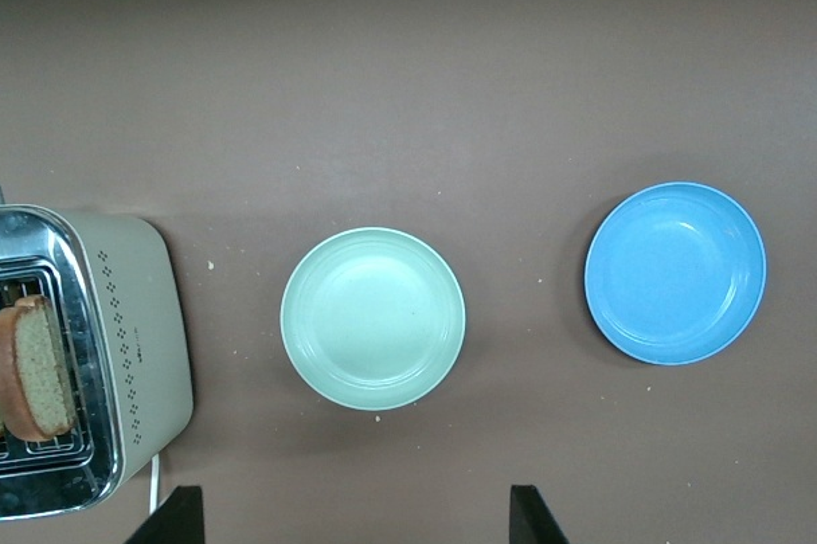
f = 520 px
- Does the toaster need to move down or up in the image so that it reaches the bread slice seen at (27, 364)?
- Down.
- Which direction, right or left, would a robot push the toaster to get it to the green plate seen at (374, 304)?
- Right.
- With the green plate seen at (374, 304) as the goal, is the required motion of the bread slice to the left or to the right in the image?
- Right.
- The green plate seen at (374, 304) is the target. Does the bread slice need to go farther from the camera or closer to it to reach it? Answer with one word.
- Farther.
- In this image, which way should the gripper move vertically to get farther from the green plate seen at (374, 304)? Answer up or down.
- Down.
